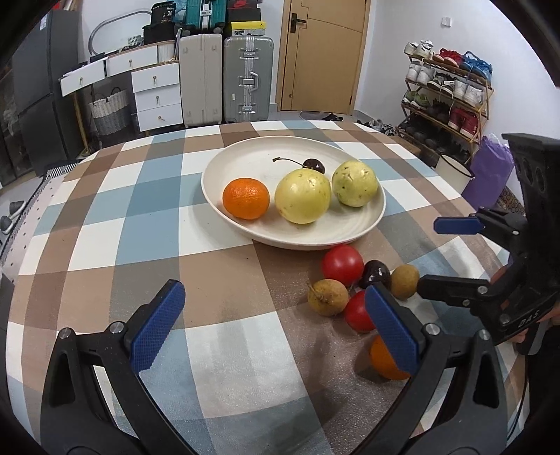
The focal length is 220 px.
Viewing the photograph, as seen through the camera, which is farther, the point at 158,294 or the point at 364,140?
the point at 364,140

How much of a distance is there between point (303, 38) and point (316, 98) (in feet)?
2.272

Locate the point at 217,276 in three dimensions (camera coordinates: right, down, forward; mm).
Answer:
(-44, 45, 160)

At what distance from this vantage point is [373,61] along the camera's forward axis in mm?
1656

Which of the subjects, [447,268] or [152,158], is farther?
[152,158]

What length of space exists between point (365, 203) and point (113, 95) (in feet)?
5.597

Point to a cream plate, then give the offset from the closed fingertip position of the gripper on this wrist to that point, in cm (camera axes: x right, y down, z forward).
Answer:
(245, 165), offset (-3.6, -10.3, 13.6)

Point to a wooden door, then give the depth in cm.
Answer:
[322,53], 162.5 cm

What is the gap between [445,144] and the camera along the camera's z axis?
110.3 cm

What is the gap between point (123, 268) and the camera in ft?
0.500

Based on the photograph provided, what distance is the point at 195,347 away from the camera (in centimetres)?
11.7

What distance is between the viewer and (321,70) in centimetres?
176.8

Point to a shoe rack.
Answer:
(442, 96)

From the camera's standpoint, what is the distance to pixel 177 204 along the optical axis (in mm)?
217

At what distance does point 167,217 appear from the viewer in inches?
7.93

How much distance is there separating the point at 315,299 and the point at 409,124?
1787 millimetres

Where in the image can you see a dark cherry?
(314,165)

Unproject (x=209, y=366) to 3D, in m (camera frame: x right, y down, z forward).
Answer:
(-0.041, 0.094, 0.109)

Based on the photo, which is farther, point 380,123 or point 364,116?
point 364,116

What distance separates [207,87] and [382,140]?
1315 millimetres

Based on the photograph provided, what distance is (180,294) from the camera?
0.330 ft
